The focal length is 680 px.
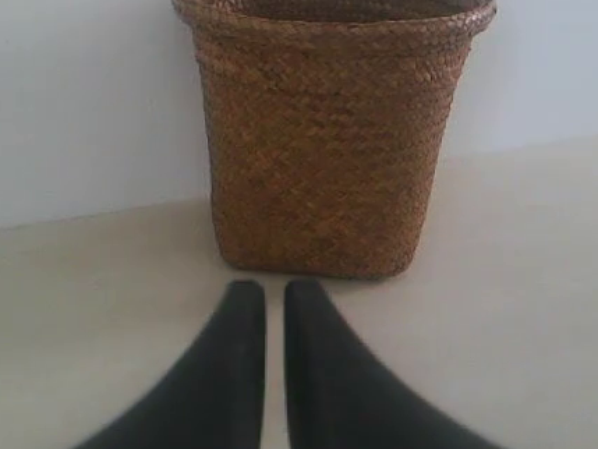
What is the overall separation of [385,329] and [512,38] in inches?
16.53

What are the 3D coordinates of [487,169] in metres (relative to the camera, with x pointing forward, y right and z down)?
(0.820, 0.223, -0.066)

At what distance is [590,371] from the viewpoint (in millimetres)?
500

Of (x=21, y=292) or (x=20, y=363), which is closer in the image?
(x=20, y=363)

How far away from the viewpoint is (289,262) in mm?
581

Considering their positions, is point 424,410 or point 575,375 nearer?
point 424,410

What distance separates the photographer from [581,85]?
33.75 inches

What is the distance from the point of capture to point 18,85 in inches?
23.57

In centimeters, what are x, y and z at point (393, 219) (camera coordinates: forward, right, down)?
(56.0, 7.7, -0.4)

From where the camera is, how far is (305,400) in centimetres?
7.4

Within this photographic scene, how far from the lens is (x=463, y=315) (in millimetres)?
556

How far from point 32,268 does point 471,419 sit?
1.250 ft

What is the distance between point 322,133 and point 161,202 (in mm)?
268

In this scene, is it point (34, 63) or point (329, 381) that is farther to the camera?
point (34, 63)

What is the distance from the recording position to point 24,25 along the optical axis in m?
0.58

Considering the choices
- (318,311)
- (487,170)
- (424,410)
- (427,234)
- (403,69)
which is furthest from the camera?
(487,170)

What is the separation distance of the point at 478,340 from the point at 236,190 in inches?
8.64

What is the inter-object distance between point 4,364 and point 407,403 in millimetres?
477

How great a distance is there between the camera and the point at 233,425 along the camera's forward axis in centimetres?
6.7

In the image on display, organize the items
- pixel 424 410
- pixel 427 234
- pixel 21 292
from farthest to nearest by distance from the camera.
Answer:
pixel 427 234 → pixel 21 292 → pixel 424 410

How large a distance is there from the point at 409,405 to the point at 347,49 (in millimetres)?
404

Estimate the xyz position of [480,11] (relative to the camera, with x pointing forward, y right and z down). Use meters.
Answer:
(0.481, 0.128, -0.150)

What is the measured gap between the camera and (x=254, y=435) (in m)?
0.07
